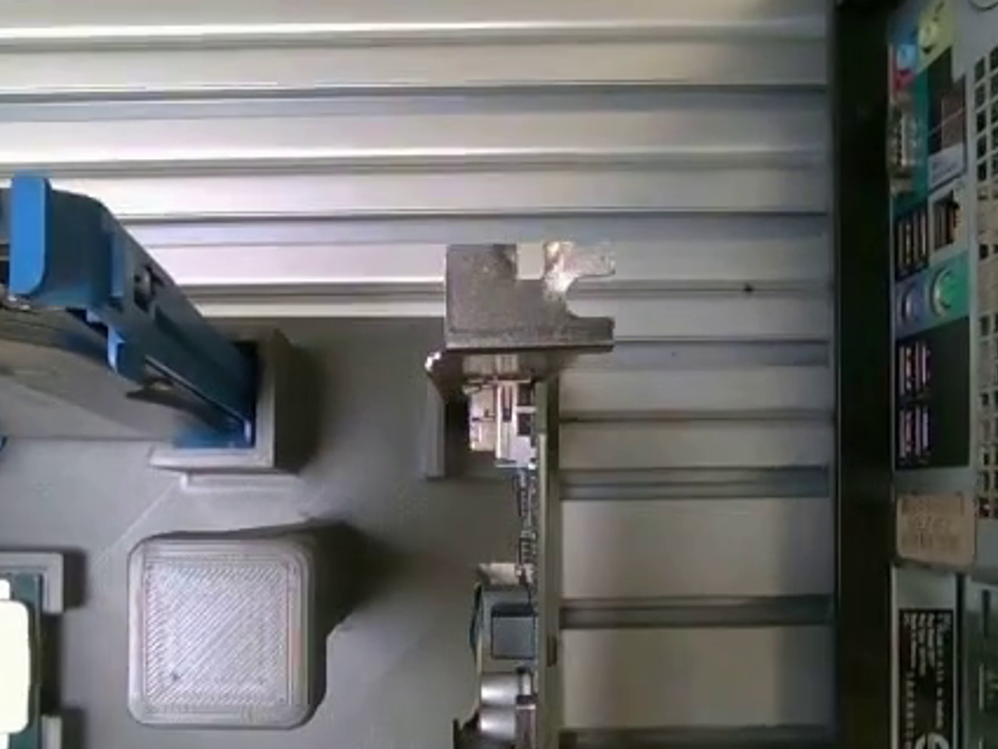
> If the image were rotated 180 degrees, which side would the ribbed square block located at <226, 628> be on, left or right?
right
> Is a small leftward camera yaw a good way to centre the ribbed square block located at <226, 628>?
yes
